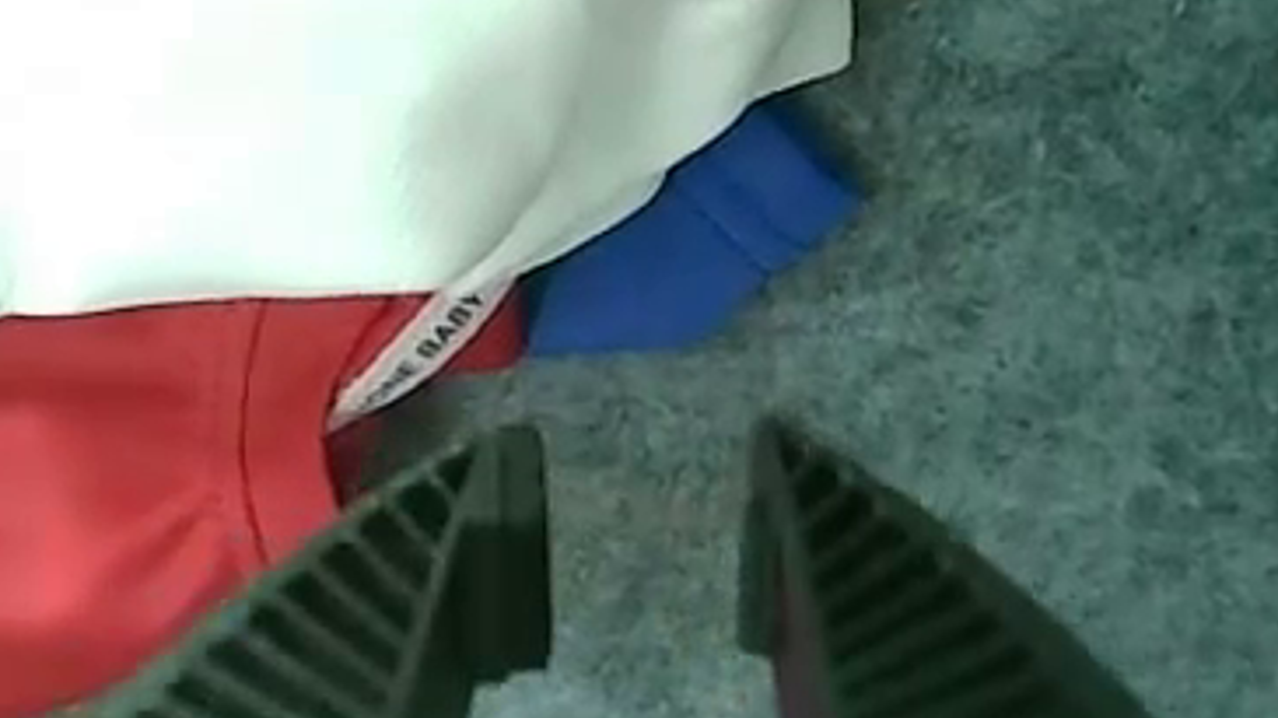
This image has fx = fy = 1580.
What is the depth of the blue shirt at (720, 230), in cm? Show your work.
Real size ≈ 5.2 cm
Opposite edges: (557, 355), (833, 144)
Size in the image = sqrt((833 - 557)^2 + (355 - 144)^2) = 347 px
Depth = focal length * real size / size in the image = 1580 * 5.2 / 347 = 23.7 cm
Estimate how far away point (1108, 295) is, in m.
0.235
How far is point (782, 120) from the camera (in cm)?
23.2
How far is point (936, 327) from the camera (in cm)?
23.8
